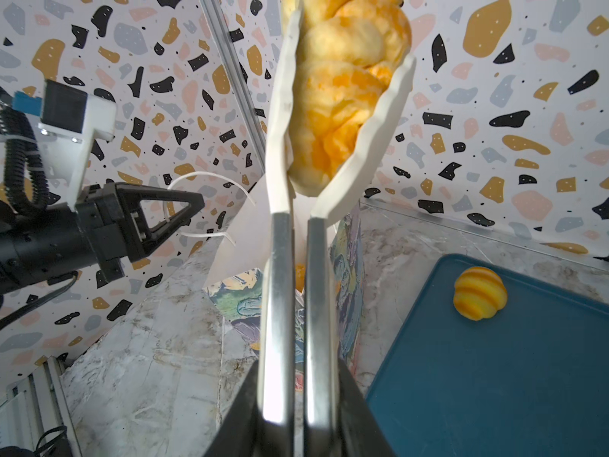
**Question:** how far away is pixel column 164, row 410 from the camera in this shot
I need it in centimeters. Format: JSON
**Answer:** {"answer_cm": 43.5}

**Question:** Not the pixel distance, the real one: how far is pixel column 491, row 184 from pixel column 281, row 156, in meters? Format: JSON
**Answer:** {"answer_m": 0.546}

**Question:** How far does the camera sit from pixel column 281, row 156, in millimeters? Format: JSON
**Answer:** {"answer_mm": 100}

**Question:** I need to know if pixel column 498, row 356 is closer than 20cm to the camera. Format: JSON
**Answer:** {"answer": false}

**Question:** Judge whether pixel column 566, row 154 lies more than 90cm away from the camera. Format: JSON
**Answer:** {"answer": false}

